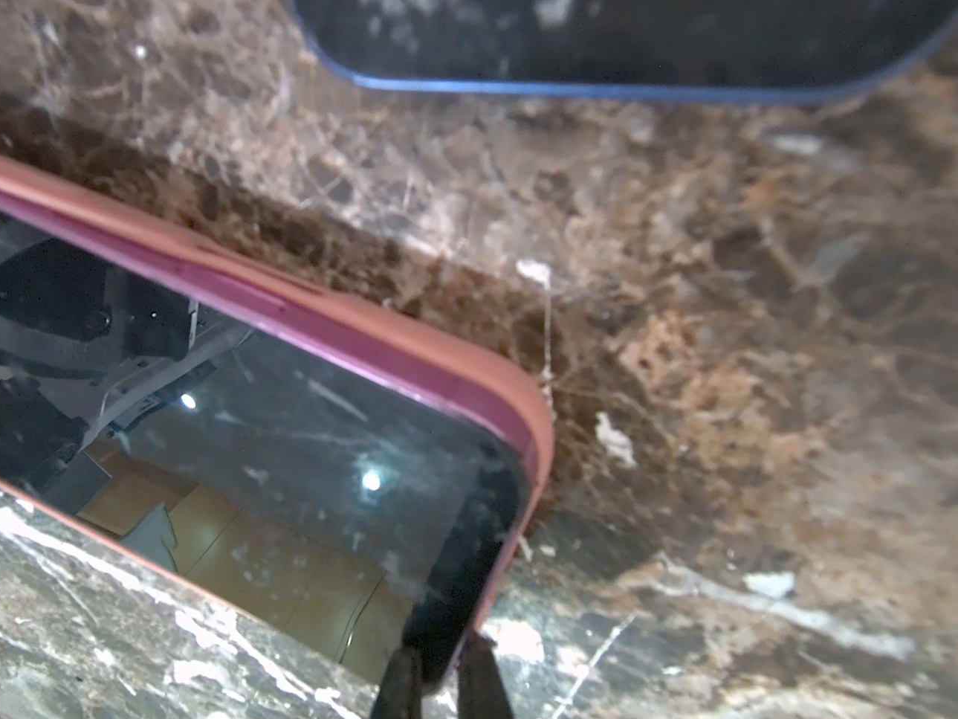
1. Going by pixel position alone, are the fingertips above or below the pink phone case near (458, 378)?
below
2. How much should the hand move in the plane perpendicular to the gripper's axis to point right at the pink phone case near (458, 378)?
right by 0.1 inches / up by 2.2 inches
